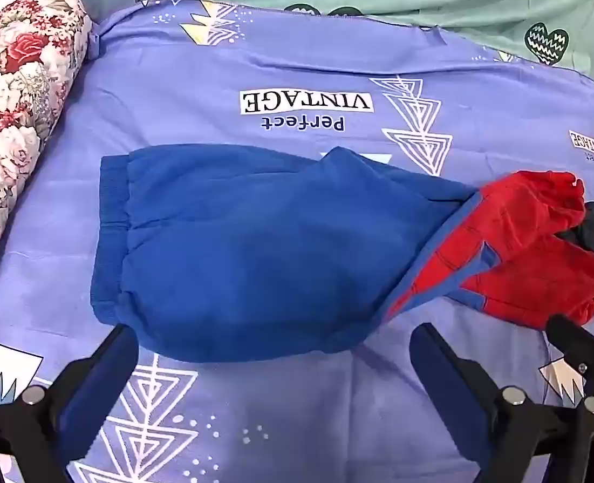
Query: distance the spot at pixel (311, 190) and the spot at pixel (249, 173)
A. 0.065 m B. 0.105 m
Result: A
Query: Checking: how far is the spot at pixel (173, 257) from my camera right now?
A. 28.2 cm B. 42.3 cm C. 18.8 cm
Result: A
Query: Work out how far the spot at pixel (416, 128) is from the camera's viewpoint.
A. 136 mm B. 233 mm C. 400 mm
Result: C
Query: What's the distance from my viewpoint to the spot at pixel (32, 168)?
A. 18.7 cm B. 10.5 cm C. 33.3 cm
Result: C
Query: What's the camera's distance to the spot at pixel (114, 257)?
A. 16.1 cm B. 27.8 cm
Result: B
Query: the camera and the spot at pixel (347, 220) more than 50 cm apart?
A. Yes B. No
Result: B
